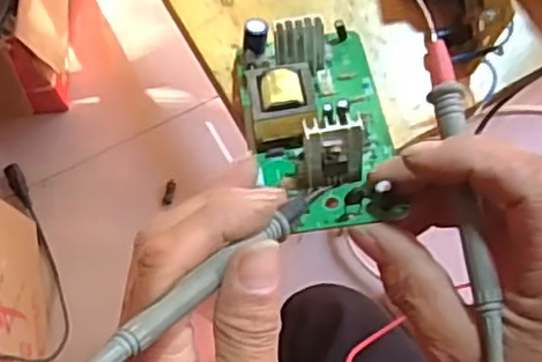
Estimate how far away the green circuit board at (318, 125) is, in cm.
32.4
